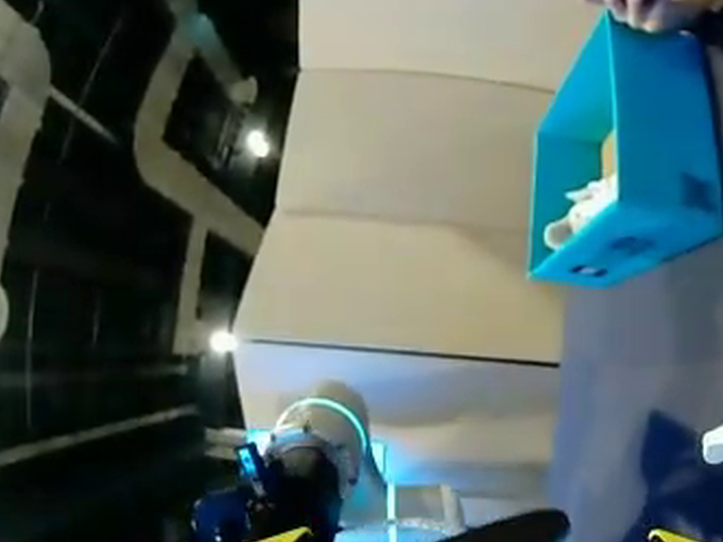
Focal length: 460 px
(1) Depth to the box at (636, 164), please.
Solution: 0.410 m
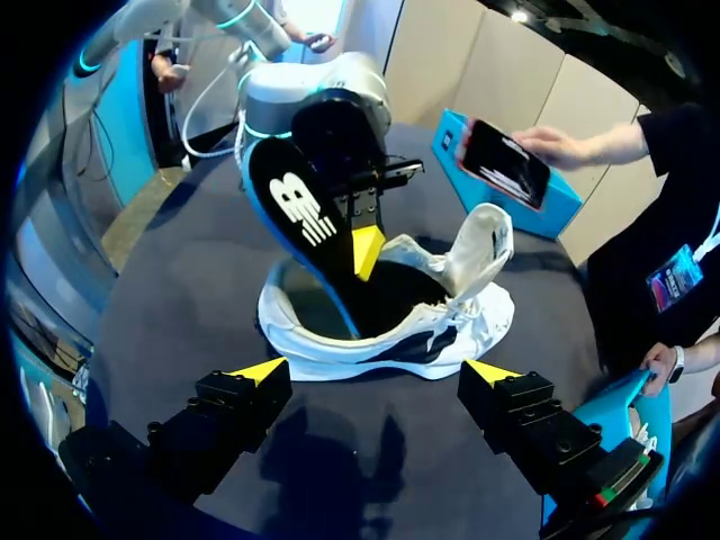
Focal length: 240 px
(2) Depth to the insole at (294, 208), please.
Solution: 0.119 m
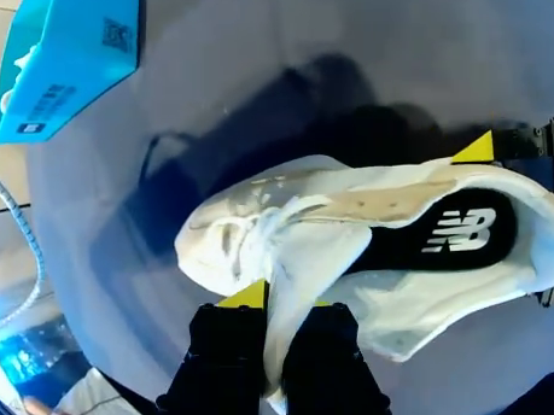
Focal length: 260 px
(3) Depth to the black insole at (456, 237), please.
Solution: 0.147 m
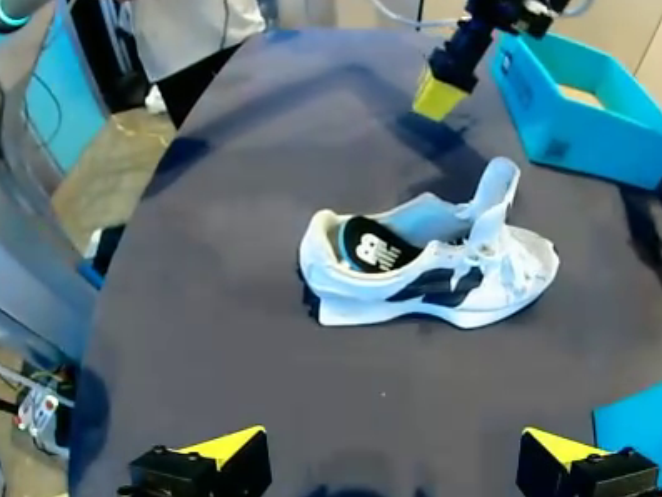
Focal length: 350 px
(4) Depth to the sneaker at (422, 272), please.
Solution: 0.304 m
